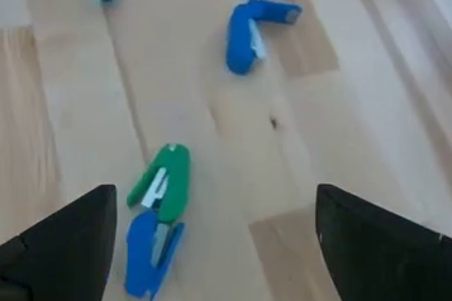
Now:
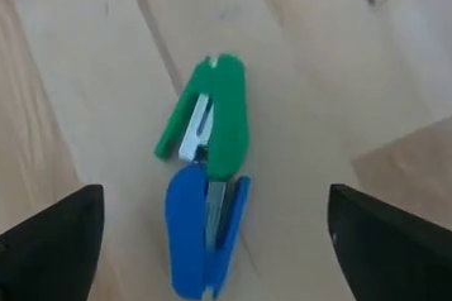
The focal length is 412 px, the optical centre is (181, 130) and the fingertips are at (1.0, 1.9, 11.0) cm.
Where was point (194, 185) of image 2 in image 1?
[148, 223]
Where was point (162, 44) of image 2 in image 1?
[139, 130]
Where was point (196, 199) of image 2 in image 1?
[149, 233]
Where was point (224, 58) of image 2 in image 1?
[179, 146]
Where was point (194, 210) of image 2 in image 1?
[146, 240]
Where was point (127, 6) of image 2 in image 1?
[119, 101]
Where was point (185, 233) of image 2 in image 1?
[138, 254]
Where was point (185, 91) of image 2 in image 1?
[151, 164]
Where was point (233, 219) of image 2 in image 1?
[170, 250]
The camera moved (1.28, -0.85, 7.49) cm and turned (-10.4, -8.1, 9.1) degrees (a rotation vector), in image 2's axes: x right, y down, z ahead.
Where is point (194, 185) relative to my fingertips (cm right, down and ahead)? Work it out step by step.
Match in image 1: (148, 223)
Lens distortion: small
Without the rotation = (148, 223) rotated by (10.4, 8.1, -9.1) degrees = (215, 146)
Shift in y = 146 - 185 = -39 px
Pixels from centre = 146 - 130 = 16 px
Depth = (focal length * move down - pixels from centre * move ahead) / shift = (412 * (-0.85) - 16 * 7.49) / (-39) = (-350.2 - 119.84) / (-39) = -470.04 / (-39) = 12.1 cm
Right of the camera = (x - centre x) * depth / focal length = (194 - 181) * 12.1 / 412 = 0.4 cm
Down from the camera = (y - centre y) * depth / focal length = (185 - 130) * 12.1 / 412 = 1.6 cm
From the fingertips = (right, down, depth) - fingertips = (0.4, 1.6, 12.1) - (1.0, 1.9, 11.0) = (-0.6, -0.3, 1.1) cm
Is that point where the fingertips would close? maybe
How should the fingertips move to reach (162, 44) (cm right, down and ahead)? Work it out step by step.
Match in image 1: (139, 130)
Lens distortion: small
Without the rotation = (139, 130) rotated by (10.4, 8.1, -9.1) degrees = (192, 57)
Shift in x = 192 - 162 = 30 px
Pixels from centre = 192 - 181 = 11 px
Depth = (focal length * move right - pixels from centre * move ahead) / shift = (412 * 1.28 - 11 * 7.49) / 30 = (527.36 - 82.39) / 30 = 444.97 / 30 = 14.8 cm
Right of the camera = (x - centre x) * depth / focal length = (162 - 181) * 14.8 / 412 = -0.7 cm
Down from the camera = (y - centre y) * depth / focal length = (44 - 130) * 14.8 / 412 = -3.1 cm
From the fingertips = (right, down, depth) - fingertips = (-0.7, -3.1, 14.8) - (1.0, 1.9, 11.0) = (-1.7, -5.0, 3.8) cm
Is that point where the fingertips would close? no
